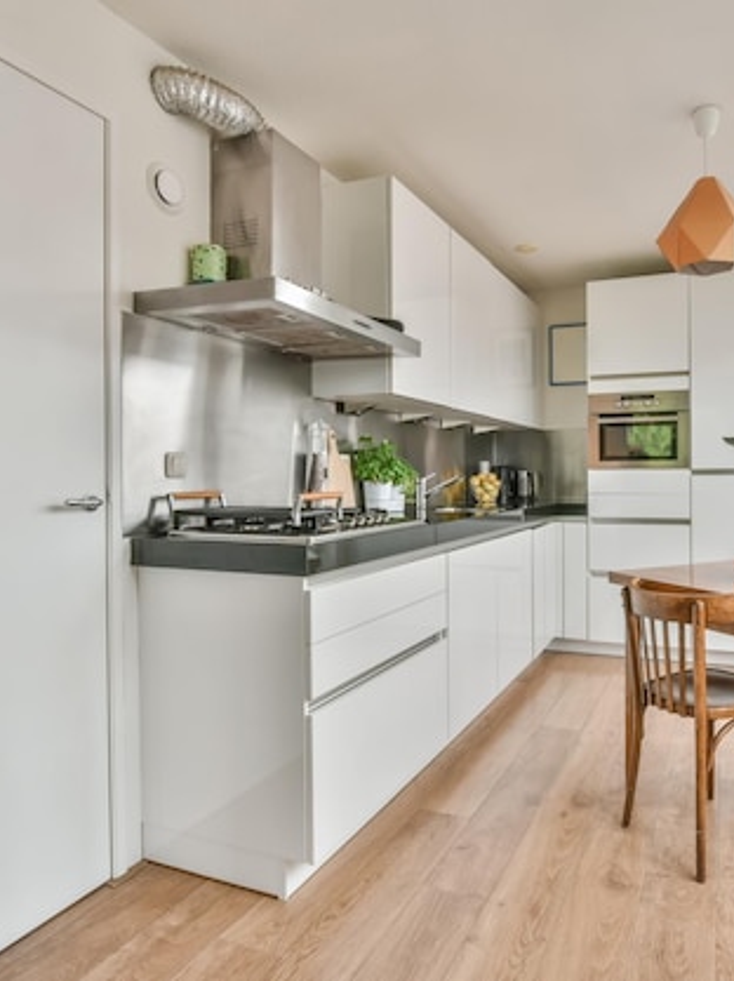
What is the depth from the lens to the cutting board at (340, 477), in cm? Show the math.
Edge pixels: (330, 436), (346, 508)
Actual size across the line of sight ≈ 32.7 cm
Size in pixels = sqrt((346 - 330)^2 + (508 - 436)^2) = 74 px
Focal length ≈ 690 px
Distance = focal length * actual size / size in pixels = 690 * 32.7 / 74 = 304.9 cm
